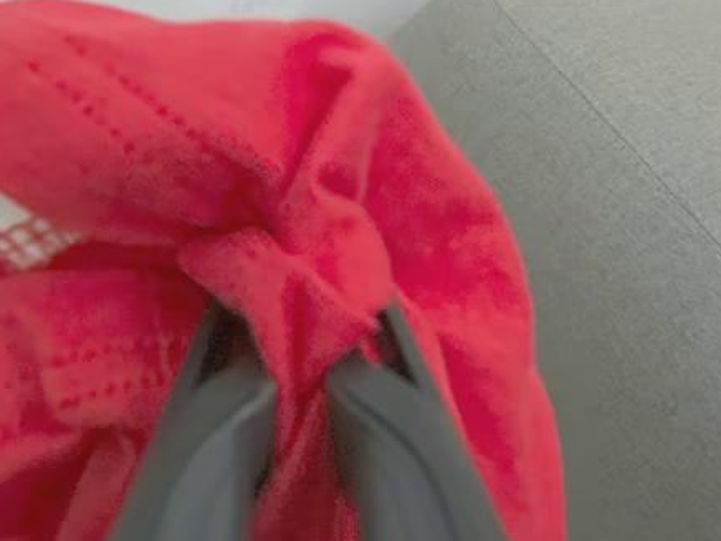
1. Quick sanity check: the red clothing @ (x=148, y=129) more than 3 cm out from the camera?
A: Yes
B: No
A
2. Taking 22 cm as the threshold, is the point at (x=210, y=248) beyond it from the camera?
A: Yes
B: No
B
3. What's the length of the vector from the red clothing @ (x=148, y=129) to the point at (x=210, y=248)?
1.5 cm
4. Estimate depth: the point at (x=124, y=187).
A: 19.7 cm
B: 5.7 cm
C: 8.7 cm
D: 13.1 cm
C
